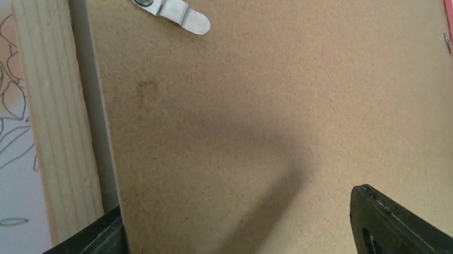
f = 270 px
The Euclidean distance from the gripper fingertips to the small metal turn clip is 8.4 cm.
